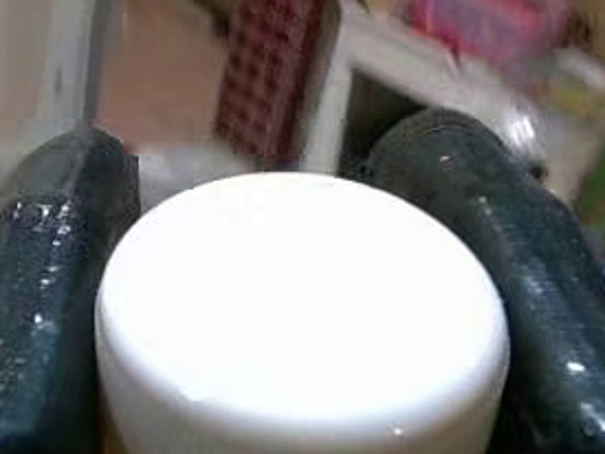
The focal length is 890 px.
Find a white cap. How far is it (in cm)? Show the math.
Pixel: (304, 338)
Endpoints: (104, 400), (498, 400)
Apparent size = 498 - 104 = 394 px
Actual size ≈ 2.7 cm
Depth = focal length × actual size / apparent size = 890 × 2.7 / 394 = 6.1 cm
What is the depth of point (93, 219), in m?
0.076
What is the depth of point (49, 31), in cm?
52.4
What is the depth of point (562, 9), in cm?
131.7
